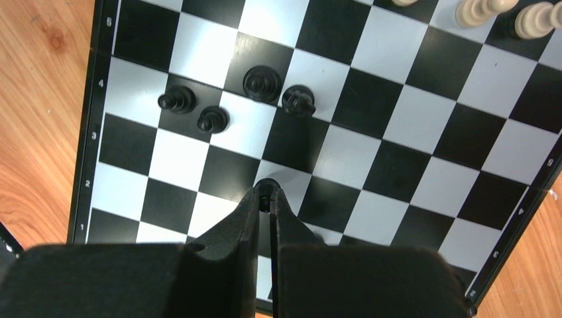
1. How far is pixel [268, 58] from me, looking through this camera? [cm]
That's 15.3 cm.
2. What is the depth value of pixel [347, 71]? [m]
I'd say 0.153 m.
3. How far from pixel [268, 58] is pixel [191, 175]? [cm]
roughly 8.1 cm
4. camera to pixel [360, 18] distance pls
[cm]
Around 14.6 cm.
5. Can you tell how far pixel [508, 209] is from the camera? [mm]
It's 173 mm away.
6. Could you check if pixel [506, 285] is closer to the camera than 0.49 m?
yep
